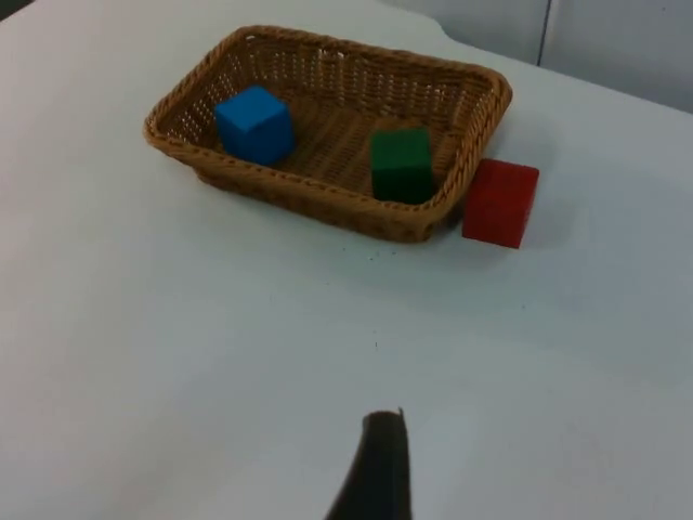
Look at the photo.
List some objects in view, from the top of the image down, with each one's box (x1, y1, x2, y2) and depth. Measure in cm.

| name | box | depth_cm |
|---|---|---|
| brown wicker basket | [144, 26, 512, 242] | 66.2 |
| blue block | [214, 86, 295, 166] | 57.9 |
| green block | [370, 128, 435, 205] | 53.3 |
| red block | [462, 159, 539, 248] | 51.8 |

